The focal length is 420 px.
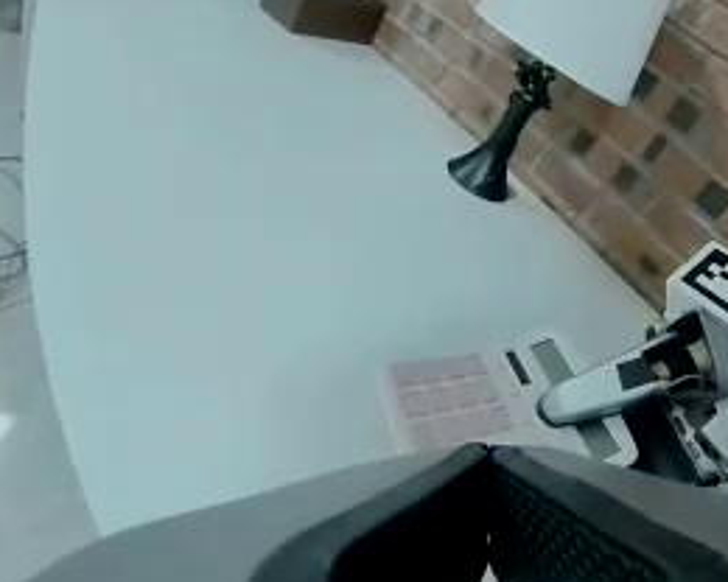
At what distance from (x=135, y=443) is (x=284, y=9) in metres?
0.740

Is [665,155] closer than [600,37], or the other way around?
[600,37]

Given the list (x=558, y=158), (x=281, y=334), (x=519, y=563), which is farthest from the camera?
(x=558, y=158)

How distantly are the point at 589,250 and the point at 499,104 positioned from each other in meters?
0.283

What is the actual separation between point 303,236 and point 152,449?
0.663 ft

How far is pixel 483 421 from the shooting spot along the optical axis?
0.804ft

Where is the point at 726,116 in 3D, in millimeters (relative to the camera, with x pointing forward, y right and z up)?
(359, 430, 212)

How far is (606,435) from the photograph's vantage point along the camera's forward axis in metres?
0.229

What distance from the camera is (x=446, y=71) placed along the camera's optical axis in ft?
2.248

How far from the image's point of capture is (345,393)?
0.276 metres

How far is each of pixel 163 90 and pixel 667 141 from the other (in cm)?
60.8

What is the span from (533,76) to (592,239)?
0.255m

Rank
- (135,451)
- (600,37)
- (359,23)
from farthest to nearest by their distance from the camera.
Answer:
(359,23)
(600,37)
(135,451)

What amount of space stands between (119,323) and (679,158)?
1.967 ft

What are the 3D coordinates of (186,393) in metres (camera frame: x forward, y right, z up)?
(0.240, -0.100, -0.057)

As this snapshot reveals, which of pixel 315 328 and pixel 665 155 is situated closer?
pixel 315 328

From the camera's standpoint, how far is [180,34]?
53.1 cm

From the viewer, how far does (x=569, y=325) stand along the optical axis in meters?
0.408

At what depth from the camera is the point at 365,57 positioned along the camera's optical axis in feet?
2.452

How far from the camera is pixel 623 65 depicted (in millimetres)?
345

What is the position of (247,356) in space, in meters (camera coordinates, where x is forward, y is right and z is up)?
(0.270, -0.072, -0.041)

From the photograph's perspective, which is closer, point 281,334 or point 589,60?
point 281,334

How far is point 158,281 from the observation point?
0.281 meters
